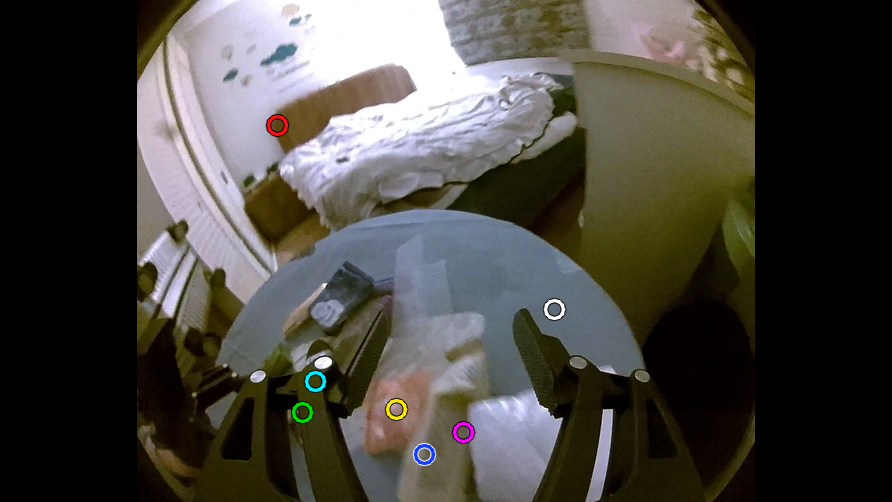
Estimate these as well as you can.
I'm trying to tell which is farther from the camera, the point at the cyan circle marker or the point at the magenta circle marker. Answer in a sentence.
The point at the magenta circle marker is deeper.
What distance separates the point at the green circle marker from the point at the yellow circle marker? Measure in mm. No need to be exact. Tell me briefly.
Just about 119 mm.
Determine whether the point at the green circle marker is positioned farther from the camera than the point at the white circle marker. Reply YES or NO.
NO.
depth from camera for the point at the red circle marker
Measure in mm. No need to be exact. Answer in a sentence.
It's roughly 1573 mm from the lens.
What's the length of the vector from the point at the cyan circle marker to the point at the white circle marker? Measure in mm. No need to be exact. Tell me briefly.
195 mm
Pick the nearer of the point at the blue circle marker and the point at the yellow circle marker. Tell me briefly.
Closer: the point at the blue circle marker
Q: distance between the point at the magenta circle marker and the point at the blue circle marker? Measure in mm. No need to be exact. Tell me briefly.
About 33 mm apart.
